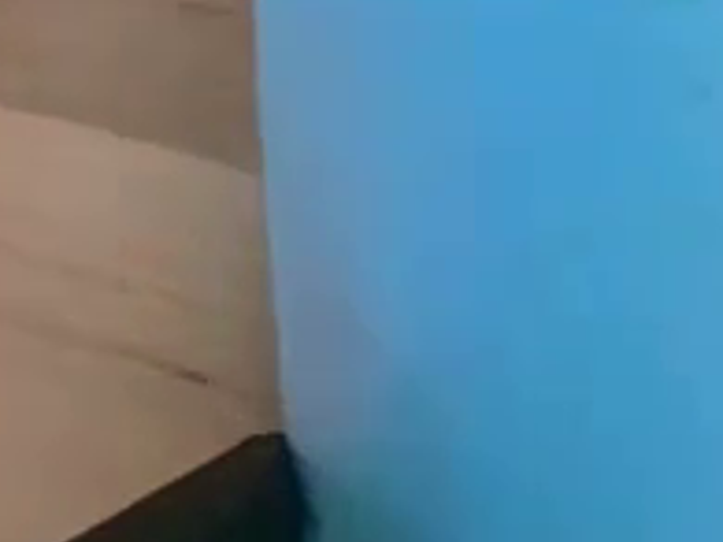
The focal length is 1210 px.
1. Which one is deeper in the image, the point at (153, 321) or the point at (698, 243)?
the point at (153, 321)
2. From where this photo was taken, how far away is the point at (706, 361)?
7.8 centimetres
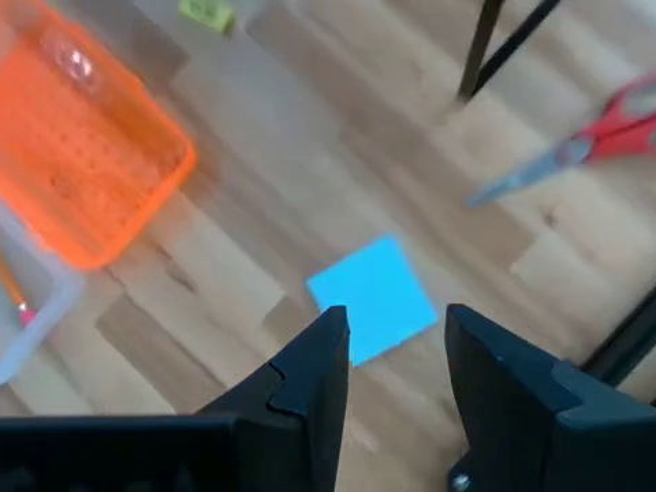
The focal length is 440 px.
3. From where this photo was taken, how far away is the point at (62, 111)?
39.6 centimetres
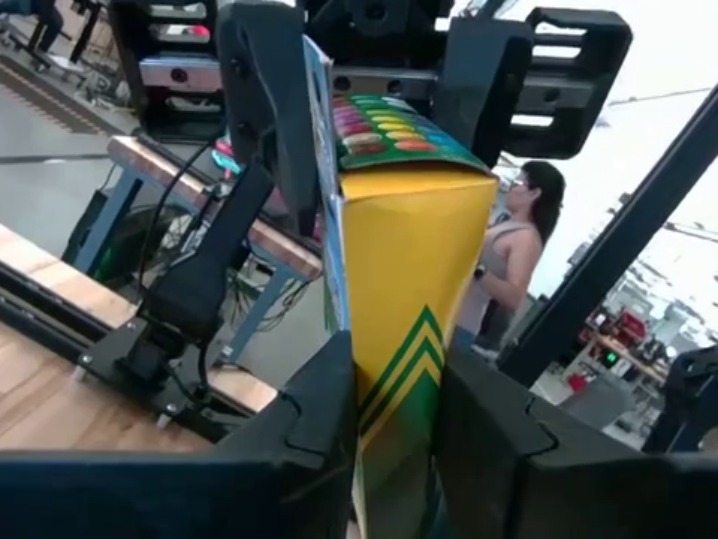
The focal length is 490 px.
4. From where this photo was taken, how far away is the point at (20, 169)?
298.0 centimetres
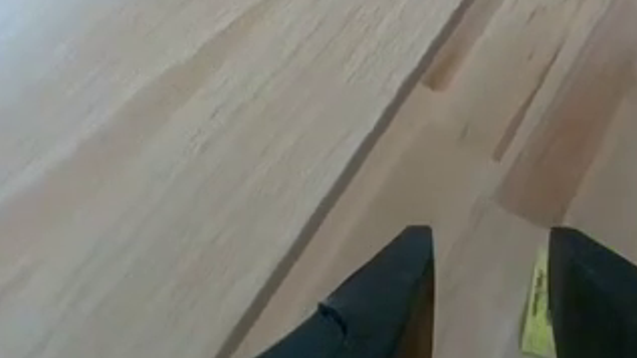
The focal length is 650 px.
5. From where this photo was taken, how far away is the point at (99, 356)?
16.3 centimetres
